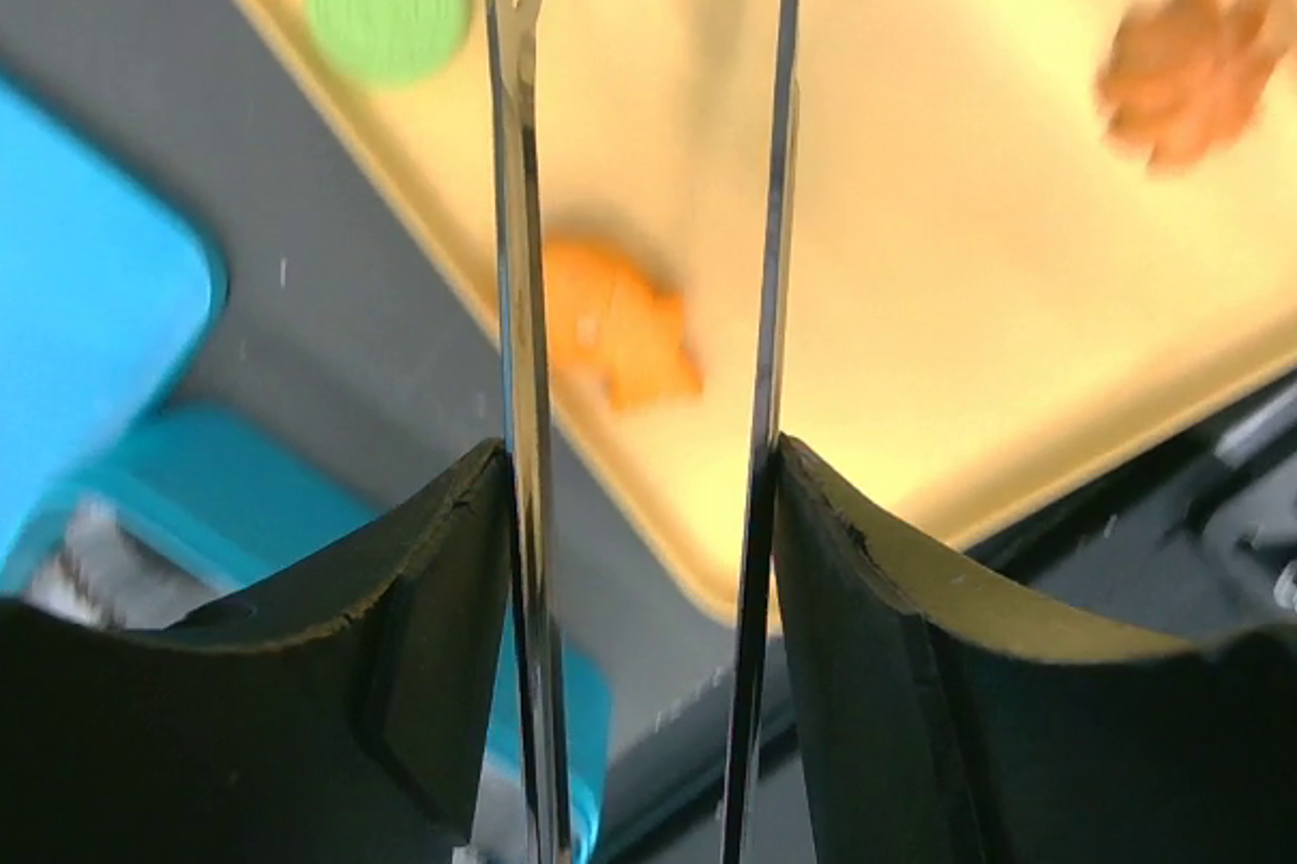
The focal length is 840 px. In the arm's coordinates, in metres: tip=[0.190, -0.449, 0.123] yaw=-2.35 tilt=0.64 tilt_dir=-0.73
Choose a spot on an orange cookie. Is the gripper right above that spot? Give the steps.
Orange cookie: at (616, 329)
Spot straight below the gripper: (658, 347)
Gap right in the picture ≈ -0.011 m
Gap up in the picture ≈ 0.006 m
Picture right, in the arm's axes = (cos(yaw), sin(yaw)) = (cos(-2.35), sin(-2.35)) = (-0.703, -0.711)
Picture up, in the arm's axes = (-sin(yaw), cos(yaw)) = (0.711, -0.703)
Move = gap right × picture right + gap up × picture up = -0.011 × (-0.703, -0.711) + 0.006 × (0.711, -0.703) = (0.012, 0.004) m
Goal = tip + move = (0.190, -0.449) + (0.012, 0.004) = (0.202, -0.445) m
Length of the move = √(0.012² + 0.004²) = 0.013 m
Lined up (within 0.02 m)? 0.013 < 0.02, so yes
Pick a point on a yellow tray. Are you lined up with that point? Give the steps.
Yellow tray: at (1021, 307)
Spot straight below the gripper: (658, 347)
Gap right in the picture ≈ 0.103 m
Gap up in the picture ≈ 0.009 m
Picture right, in the arm's axes = (cos(yaw), sin(yaw)) = (cos(-2.35), sin(-2.35)) = (-0.703, -0.711)
Picture up, in the arm's axes = (-sin(yaw), cos(yaw)) = (0.711, -0.703)
Move = gap right × picture right + gap up × picture up = 0.103 × (-0.703, -0.711) + 0.009 × (0.711, -0.703) = (-0.066, -0.080) m
Goal = tip + move = (0.190, -0.449) + (-0.066, -0.080) = (0.124, -0.529) m
Length of the move = √((-0.066)² + (-0.080)²) = 0.104 m
Lined up (within 0.02 m)? 0.104 ≥ 0.02, so no
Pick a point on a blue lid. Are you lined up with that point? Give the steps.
Blue lid: at (78, 290)
Spot straight below the gripper: (658, 347)
Gap right in the picture ≈ -0.180 m
Gap up in the picture ≈ 0.015 m
Picture right, in the arm's axes = (cos(yaw), sin(yaw)) = (cos(-2.35), sin(-2.35)) = (-0.703, -0.711)
Picture up, in the arm's axes = (-sin(yaw), cos(yaw)) = (0.711, -0.703)
Move = gap right × picture right + gap up × picture up = -0.180 × (-0.703, -0.711) + 0.015 × (0.711, -0.703) = (0.137, 0.117) m
Goal = tip + move = (0.190, -0.449) + (0.137, 0.117) = (0.327, -0.332) m
Length of the move = √(0.137² + 0.117²) = 0.180 m
Lined up (within 0.02 m)? 0.180 ≥ 0.02, so no
